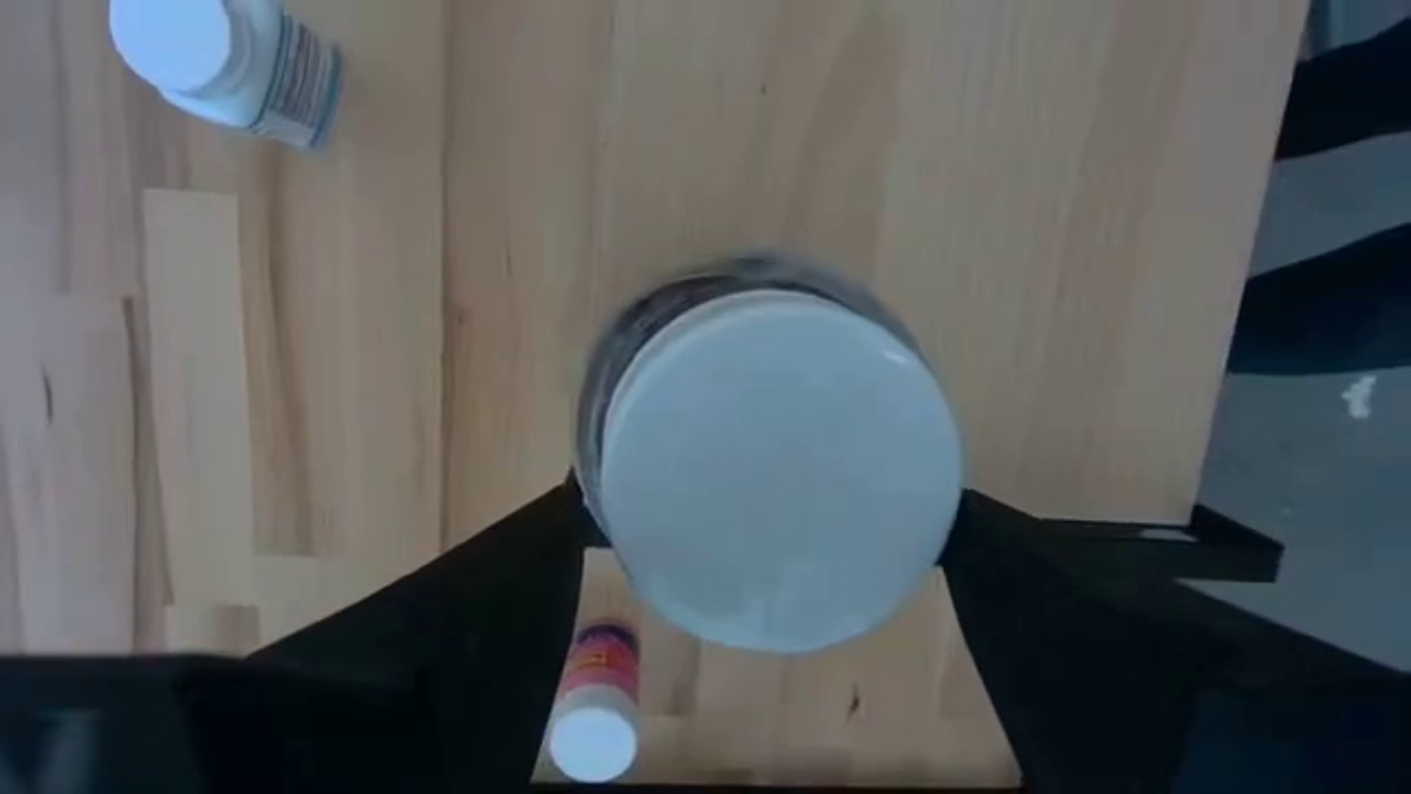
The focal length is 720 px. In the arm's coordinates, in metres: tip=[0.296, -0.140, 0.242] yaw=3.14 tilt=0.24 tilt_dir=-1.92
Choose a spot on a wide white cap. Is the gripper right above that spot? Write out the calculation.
Wide white cap: pixel (770, 462)
Spot straight below the gripper: (776, 528)
Error right in the picture ≈ -0.003 m
Error up in the picture ≈ 0.013 m
Picture right, in the arm's axes = (cos(yaw), sin(yaw)) = (cos(3.14), sin(3.14)) = (-1.000, 0.002)
Picture up, in the arm's axes = (-sin(yaw), cos(yaw)) = (-0.002, -1.000)
Move = error right × picture right + error up × picture up = -0.003 × (-1.000, 0.002) + 0.013 × (-0.002, -1.000) = (0.003, -0.013) m
Target = tip + move = (0.296, -0.140) + (0.003, -0.013) = (0.299, -0.153) m
Length of the move = √(0.003² + (-0.013)²) = 0.013 m
Lined up (within 0.02 m)? 0.013 < 0.02, so yes
